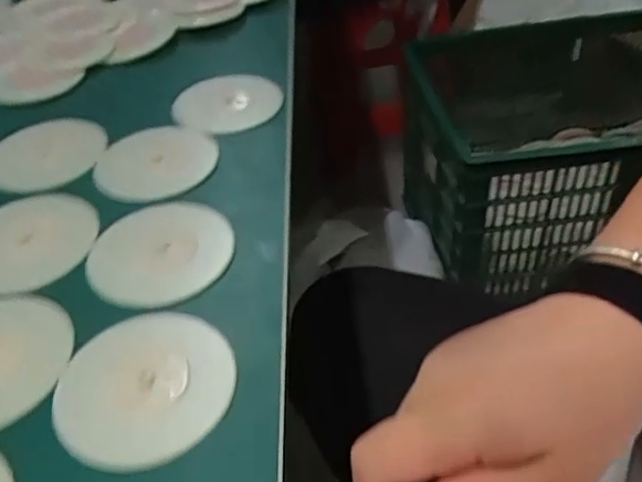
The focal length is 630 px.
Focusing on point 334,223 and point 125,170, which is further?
point 334,223

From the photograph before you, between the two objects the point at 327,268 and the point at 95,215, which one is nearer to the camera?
the point at 95,215

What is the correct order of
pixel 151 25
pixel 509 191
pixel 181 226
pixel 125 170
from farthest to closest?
1. pixel 509 191
2. pixel 151 25
3. pixel 125 170
4. pixel 181 226

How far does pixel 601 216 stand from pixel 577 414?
3.066 feet

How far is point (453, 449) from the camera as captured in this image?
0.237 meters

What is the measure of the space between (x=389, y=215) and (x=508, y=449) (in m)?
1.075

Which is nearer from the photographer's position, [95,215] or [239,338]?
[239,338]

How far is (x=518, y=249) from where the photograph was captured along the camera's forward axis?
1.134m

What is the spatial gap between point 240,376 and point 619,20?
4.159 feet

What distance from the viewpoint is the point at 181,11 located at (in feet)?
2.130

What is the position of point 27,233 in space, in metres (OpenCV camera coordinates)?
(-0.187, -0.005, 0.403)

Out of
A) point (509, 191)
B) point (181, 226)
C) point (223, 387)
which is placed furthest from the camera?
point (509, 191)

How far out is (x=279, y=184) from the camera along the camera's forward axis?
1.385 ft

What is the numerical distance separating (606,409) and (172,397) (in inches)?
7.59

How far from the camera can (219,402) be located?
307 millimetres

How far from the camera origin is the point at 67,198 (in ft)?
1.388

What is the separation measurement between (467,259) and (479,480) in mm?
1008

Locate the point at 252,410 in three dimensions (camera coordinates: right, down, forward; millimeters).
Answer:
(-33, 82, 305)

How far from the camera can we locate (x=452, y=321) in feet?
1.938

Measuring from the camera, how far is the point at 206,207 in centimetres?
41.0

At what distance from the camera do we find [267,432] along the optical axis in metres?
0.299

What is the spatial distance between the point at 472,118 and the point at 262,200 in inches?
41.39

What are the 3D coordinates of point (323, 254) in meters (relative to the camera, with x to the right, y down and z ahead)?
(0.004, 0.024, 1.106)
